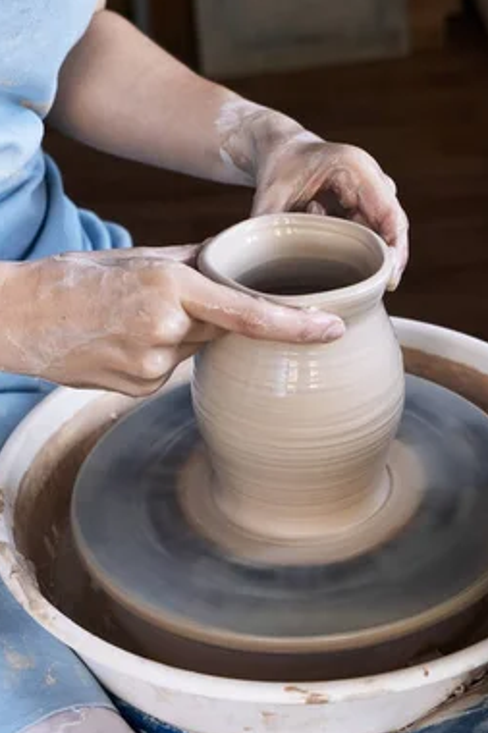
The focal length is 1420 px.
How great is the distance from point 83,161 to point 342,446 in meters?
2.46

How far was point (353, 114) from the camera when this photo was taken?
3.53 meters

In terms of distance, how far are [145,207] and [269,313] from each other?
88.5 inches

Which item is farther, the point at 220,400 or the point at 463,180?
the point at 463,180

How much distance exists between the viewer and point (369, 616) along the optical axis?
1.05 meters

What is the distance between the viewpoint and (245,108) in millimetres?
1391

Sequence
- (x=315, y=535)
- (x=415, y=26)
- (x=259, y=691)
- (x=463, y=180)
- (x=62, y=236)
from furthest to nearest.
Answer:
(x=415, y=26), (x=463, y=180), (x=62, y=236), (x=315, y=535), (x=259, y=691)

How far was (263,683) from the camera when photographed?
37.0 inches

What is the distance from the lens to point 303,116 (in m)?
3.54

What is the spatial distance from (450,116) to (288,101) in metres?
0.42

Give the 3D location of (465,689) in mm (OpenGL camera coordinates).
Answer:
(152, -220, -976)

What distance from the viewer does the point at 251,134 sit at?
1.35 meters

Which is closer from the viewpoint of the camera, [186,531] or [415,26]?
[186,531]

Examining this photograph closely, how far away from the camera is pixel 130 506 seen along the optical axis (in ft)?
3.86

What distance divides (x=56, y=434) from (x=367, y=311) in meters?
0.35

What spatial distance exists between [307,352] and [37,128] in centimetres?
43

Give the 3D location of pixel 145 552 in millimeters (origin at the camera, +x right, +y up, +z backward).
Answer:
(-77, -146, -1128)

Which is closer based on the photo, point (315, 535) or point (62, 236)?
point (315, 535)

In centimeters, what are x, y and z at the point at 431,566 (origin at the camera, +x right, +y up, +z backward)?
(14, -15, -109)

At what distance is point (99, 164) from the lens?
3413mm

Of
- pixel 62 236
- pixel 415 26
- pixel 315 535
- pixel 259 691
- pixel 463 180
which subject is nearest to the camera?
pixel 259 691

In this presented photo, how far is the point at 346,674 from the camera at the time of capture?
104cm

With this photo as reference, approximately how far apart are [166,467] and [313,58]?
109 inches
